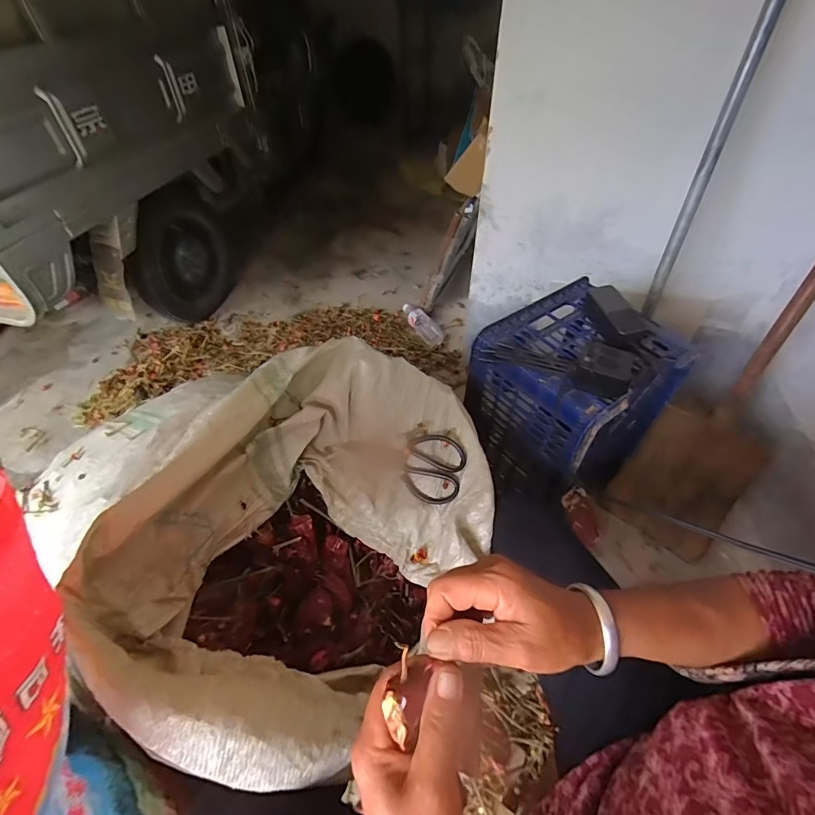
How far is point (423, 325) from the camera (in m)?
1.509
